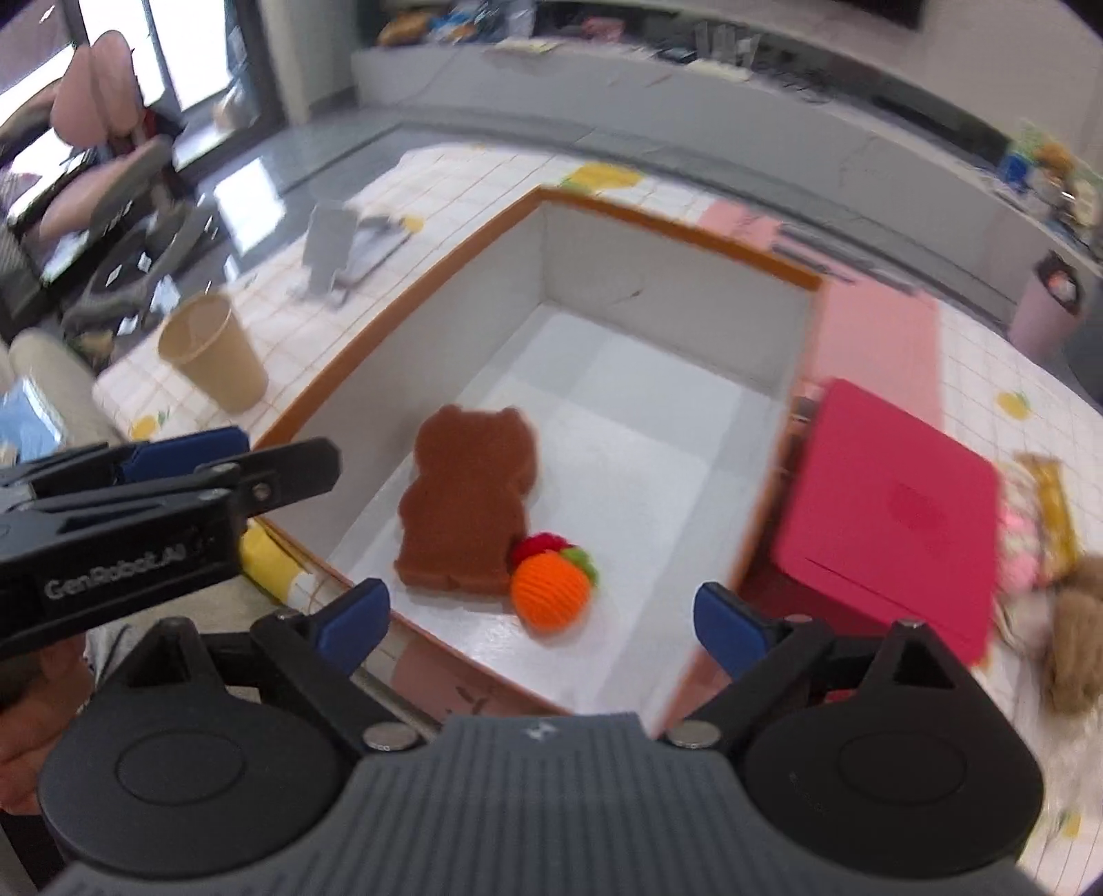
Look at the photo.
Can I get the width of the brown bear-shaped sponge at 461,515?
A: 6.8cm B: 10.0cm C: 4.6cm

A

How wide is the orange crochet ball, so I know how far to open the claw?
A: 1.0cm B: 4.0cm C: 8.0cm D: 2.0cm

B

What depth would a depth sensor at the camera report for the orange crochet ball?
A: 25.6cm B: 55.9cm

A

